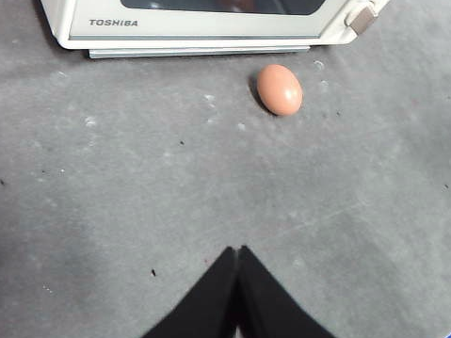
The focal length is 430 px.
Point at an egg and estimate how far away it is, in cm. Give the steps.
Location: (280, 88)
Opposite edges: (266, 67), (292, 113)
Size in the image = √((292 − 266)² + (113 − 67)²) = 53 px
Actual size ≈ 5.7 cm
Distance = focal length × actual size / size in the image = 430 × 5.7 / 53 = 46.2 cm
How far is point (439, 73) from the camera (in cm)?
69.1
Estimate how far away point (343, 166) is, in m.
0.472
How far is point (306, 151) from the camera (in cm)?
45.9
